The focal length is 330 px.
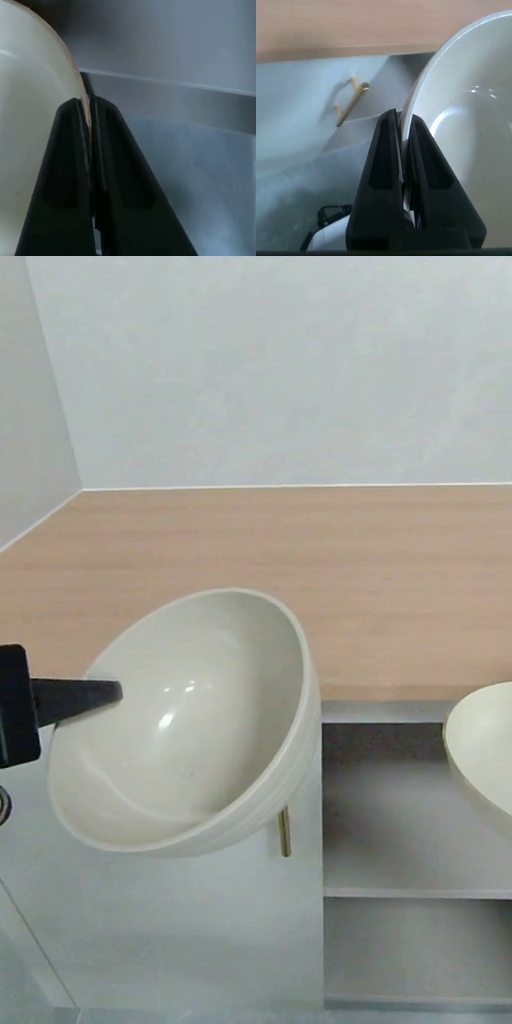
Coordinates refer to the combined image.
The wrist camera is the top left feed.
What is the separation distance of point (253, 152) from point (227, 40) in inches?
17.06

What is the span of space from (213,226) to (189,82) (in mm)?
478

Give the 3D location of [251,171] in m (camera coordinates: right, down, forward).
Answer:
(0.291, 0.105, 0.875)

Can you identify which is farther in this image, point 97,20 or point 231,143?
point 231,143

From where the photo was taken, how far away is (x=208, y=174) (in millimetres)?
891

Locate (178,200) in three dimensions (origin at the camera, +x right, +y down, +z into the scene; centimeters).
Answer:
(12.5, 18.5, 89.5)

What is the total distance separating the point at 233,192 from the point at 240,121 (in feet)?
0.666

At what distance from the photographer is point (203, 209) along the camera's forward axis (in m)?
0.880

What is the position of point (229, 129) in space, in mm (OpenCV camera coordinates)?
(212, 2, 767)

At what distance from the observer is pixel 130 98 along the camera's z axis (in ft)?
2.684

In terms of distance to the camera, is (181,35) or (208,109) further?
(208,109)

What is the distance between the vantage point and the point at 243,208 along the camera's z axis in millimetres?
864

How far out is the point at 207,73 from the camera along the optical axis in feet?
1.706

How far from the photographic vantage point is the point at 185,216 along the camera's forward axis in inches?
34.81

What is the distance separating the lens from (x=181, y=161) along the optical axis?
0.907m

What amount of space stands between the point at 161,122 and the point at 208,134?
121 millimetres

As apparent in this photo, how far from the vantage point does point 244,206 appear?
0.865 meters

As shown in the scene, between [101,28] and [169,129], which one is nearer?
[101,28]

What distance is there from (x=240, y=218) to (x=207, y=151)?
0.568ft

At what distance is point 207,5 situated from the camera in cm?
53.7

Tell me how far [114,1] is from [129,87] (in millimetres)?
287
